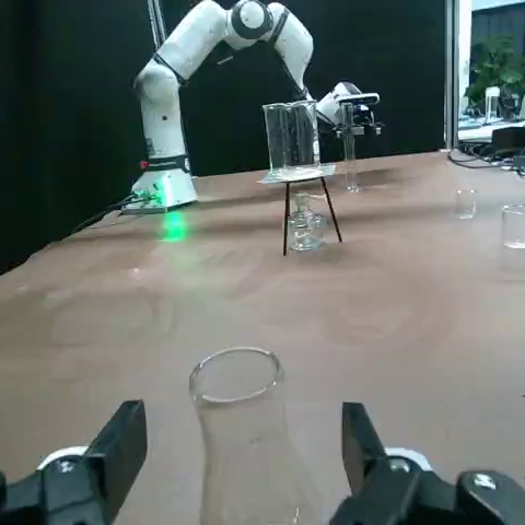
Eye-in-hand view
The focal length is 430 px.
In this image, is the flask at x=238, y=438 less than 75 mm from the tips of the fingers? Yes
